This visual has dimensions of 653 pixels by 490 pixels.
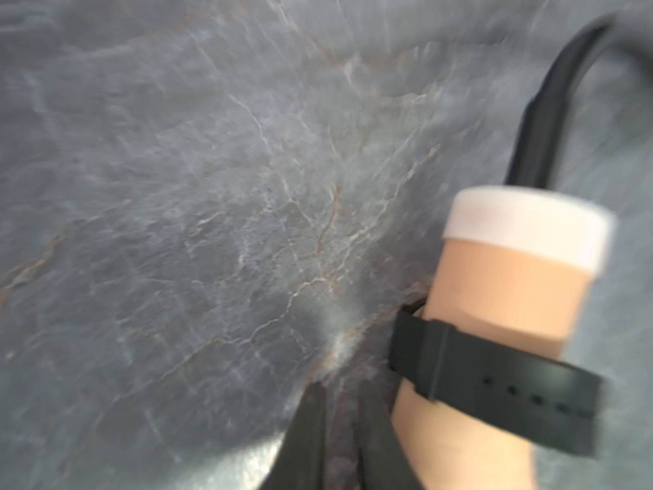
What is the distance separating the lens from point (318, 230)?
0.117 metres

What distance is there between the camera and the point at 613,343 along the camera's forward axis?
15.6 centimetres

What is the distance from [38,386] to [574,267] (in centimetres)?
17.3

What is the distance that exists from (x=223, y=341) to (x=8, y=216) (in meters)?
0.079

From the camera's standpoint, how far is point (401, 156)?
0.128 meters

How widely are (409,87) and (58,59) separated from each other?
0.138 metres

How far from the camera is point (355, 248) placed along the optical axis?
0.121 m

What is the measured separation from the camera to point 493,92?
142 mm

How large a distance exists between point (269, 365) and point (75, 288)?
0.235 feet

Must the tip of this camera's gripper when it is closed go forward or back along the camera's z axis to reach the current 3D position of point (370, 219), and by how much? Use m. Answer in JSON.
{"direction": "forward", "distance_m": 0.027}

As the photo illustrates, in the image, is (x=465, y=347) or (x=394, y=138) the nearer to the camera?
(x=465, y=347)

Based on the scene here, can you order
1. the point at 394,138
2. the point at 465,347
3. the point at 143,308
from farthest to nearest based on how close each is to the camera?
the point at 394,138
the point at 143,308
the point at 465,347

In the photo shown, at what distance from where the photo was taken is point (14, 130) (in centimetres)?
9.4

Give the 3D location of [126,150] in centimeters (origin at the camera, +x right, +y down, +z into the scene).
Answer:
(-7.3, -3.2, 10.2)

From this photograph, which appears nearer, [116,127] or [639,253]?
[116,127]

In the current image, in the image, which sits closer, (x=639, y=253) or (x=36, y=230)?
(x=36, y=230)

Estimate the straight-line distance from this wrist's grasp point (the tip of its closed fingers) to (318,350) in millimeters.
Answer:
22

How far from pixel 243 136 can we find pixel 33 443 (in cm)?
12.0

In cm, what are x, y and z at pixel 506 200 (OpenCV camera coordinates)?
(5.6, -1.3, 8.4)

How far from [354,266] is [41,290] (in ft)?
0.363

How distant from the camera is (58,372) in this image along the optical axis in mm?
94

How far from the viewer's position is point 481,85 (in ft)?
0.462

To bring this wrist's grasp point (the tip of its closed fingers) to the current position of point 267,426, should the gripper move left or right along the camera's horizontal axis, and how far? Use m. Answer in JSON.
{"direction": "left", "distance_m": 0.026}

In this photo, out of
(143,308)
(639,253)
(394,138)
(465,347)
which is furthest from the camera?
(639,253)

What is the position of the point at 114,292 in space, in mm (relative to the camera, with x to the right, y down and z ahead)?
(-74, 16, 99)

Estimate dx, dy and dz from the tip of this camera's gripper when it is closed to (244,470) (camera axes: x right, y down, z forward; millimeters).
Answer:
(-34, 31, 11)

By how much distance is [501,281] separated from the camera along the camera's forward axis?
8.4 cm
